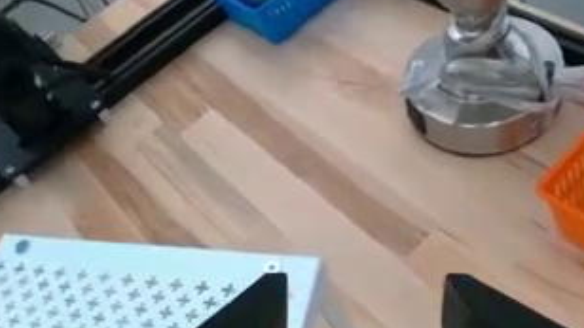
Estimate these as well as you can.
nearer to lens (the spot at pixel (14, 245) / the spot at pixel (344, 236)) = the spot at pixel (14, 245)
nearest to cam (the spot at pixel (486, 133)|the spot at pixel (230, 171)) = the spot at pixel (486, 133)
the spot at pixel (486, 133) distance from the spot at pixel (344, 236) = 13.5 centimetres
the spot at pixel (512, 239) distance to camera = 43.5 centimetres
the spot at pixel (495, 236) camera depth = 44.2 centimetres
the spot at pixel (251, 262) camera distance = 32.4 centimetres
